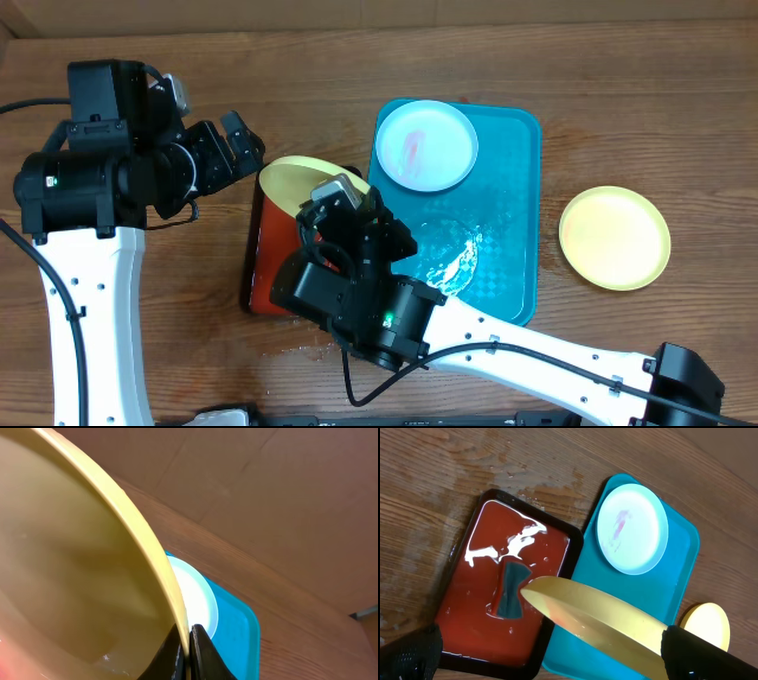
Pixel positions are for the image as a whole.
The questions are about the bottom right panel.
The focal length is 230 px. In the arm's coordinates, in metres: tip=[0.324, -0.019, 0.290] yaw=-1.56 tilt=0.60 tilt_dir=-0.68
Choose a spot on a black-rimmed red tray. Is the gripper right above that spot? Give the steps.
Black-rimmed red tray: at (470, 611)
Spot straight below the gripper: (477, 573)
Gap right in the picture ≈ -0.010 m
Gap up in the picture ≈ -0.060 m
Picture right, in the arm's axes = (cos(yaw), sin(yaw)) = (cos(-1.56), sin(-1.56)) = (0.011, -1.000)
Picture up, in the arm's axes = (-sin(yaw), cos(yaw)) = (1.000, 0.011)
Move = gap right × picture right + gap up × picture up = -0.010 × (0.011, -1.000) + (-0.060) × (1.000, 0.011) = (-0.060, 0.009) m
New position = tip + move = (0.324, -0.019) + (-0.060, 0.009) = (0.264, -0.010) m
Length of the move = √((-0.060)² + 0.009²) = 0.061 m
Lined up (within 0.02 m)? 0.061 ≥ 0.02, so no
